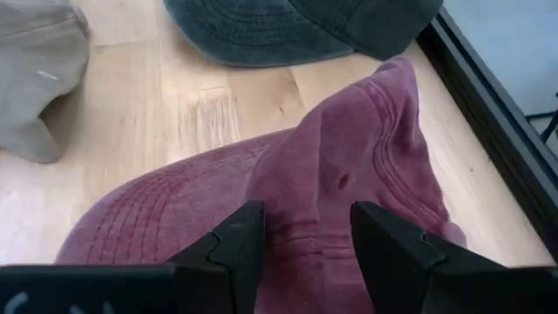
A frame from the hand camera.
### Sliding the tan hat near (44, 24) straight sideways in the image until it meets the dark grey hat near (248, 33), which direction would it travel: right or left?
right

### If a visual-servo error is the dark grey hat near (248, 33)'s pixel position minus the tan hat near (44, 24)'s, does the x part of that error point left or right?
right

